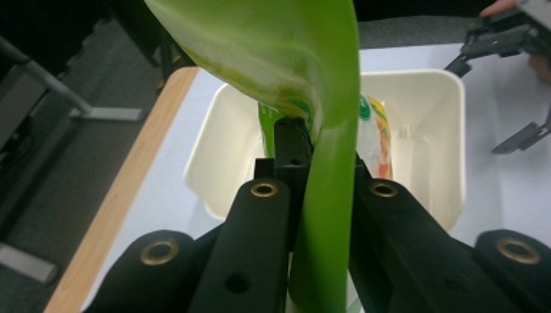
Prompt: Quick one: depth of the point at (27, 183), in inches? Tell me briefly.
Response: From the viewpoint of this photo, the point at (27, 183) is 64.4 inches away.

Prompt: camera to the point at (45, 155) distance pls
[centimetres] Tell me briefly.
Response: The estimated depth of the point at (45, 155) from the camera is 170.9 centimetres.

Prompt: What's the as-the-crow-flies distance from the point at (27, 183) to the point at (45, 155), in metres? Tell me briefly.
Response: Going straight from the point at (27, 183) to the point at (45, 155) covers 0.163 metres.

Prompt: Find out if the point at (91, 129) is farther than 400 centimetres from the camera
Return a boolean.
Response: false

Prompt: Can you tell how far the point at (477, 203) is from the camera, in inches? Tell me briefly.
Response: From where the picture was taken, the point at (477, 203) is about 11.4 inches away.

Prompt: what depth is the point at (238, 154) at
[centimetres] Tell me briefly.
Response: The point at (238, 154) appears at a camera distance of 37.9 centimetres.

